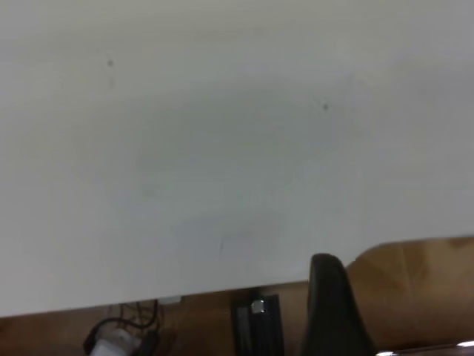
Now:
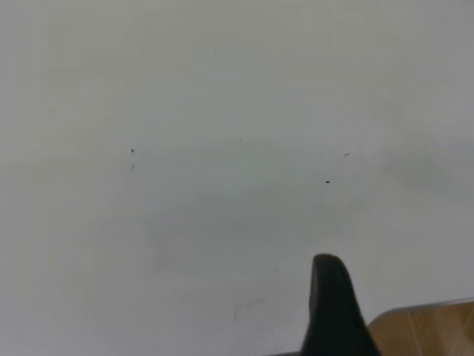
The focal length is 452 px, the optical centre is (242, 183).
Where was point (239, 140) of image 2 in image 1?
[231, 58]
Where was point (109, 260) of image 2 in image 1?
[91, 188]
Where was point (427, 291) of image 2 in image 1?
[419, 228]
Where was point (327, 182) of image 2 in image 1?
[325, 109]
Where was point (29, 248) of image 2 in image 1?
[5, 172]
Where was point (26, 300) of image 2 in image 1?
[5, 227]
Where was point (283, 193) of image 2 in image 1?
[277, 120]
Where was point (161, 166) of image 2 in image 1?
[144, 86]
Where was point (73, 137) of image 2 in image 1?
[44, 48]
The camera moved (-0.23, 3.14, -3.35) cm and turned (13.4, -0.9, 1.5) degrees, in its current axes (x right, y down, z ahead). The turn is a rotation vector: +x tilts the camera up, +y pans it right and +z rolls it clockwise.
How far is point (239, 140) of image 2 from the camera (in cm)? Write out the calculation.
Match in image 1: (231, 58)
Lens distortion: small
Without the rotation = (231, 58) rotated by (-13.4, 0.9, -1.5) degrees = (237, 167)
Disparity in y = 167 − 140 = 27 px
Pixels from centre = 167 − 183 = -16 px
Depth = (focal length × move down − pixels from centre × move ahead) ÷ disparity = (452 × 3.14 − (-16) × (-3.35)) ÷ 27 = (1419.28 − 53.6) ÷ 27 = 1365.68 ÷ 27 = 50.6 cm
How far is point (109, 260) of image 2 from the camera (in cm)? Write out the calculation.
Match in image 1: (91, 188)
Lens distortion: small
Without the rotation = (91, 188) rotated by (-13.4, 0.9, -1.5) degrees = (96, 300)
Disparity in y = 300 − 260 = 40 px
Pixels from centre = 300 − 183 = 117 px
Depth = (focal length × move down − pixels from centre × move ahead) ÷ disparity = (452 × 3.14 − 117 × (-3.35)) ÷ 40 = (1419.28 − (-391.95)) ÷ 40 = 1811.23 ÷ 40 = 45.3 cm
